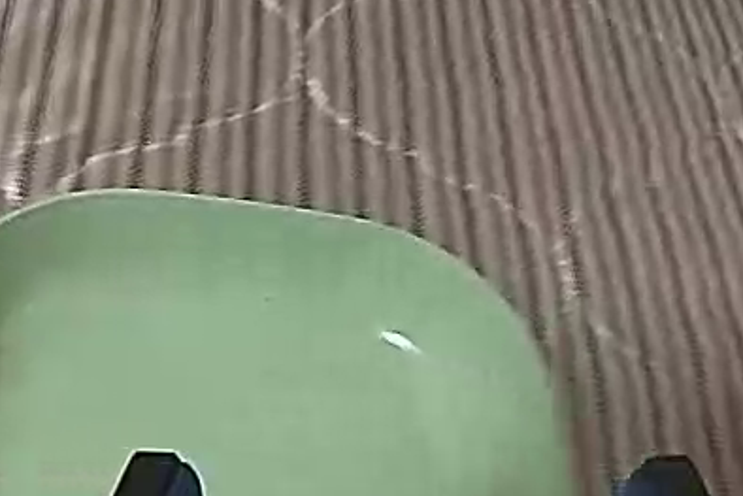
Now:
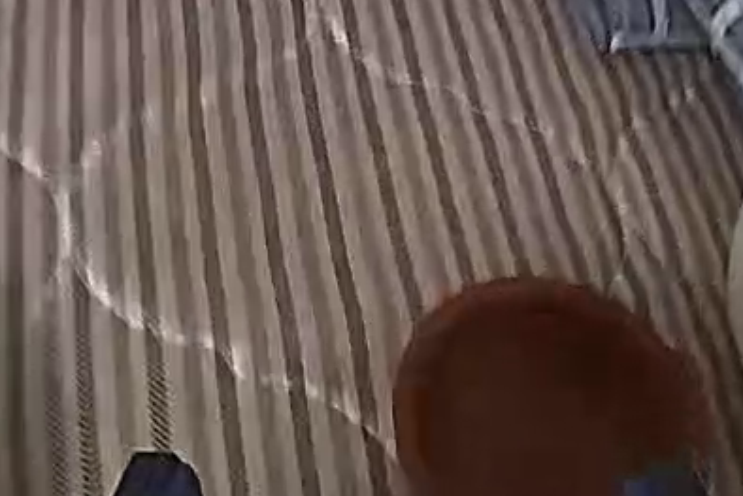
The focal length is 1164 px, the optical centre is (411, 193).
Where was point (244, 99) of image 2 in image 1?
[686, 180]
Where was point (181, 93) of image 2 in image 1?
[638, 172]
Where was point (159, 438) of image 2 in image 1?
[663, 446]
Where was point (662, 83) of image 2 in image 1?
out of view
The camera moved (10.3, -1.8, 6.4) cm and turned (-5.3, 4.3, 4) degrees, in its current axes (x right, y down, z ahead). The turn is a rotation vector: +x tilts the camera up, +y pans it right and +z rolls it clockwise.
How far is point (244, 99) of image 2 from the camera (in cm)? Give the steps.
Same point in image 1: (686, 180)
Lens distortion: small
Corrected for the turn = (686, 180) rotated by (5.3, -4.3, -4) degrees = (591, 57)
Shift in x = 591 - 244 = 347 px
Pixels from centre = 591 - 411 = 180 px
Depth = (focal length · move right - pixels from centre · move ahead) / shift = (1164 · 10.3 - 180 · 6.4) / 347 = (11989.2 - 1152) / 347 = 10837.2 / 347 = 31.2 cm
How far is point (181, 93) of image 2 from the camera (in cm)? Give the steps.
Same point in image 1: (638, 172)
Lens distortion: small
Corrected for the turn = (638, 172) rotated by (5.3, -4.3, -4) degrees = (544, 52)
Shift in x = 544 - 181 = 363 px
Pixels from centre = 544 - 411 = 133 px
Depth = (focal length · move right - pixels from centre · move ahead) / shift = (1164 · 10.3 - 133 · 6.4) / 363 = (11989.2 - 851.2) / 363 = 11138 / 363 = 30.7 cm
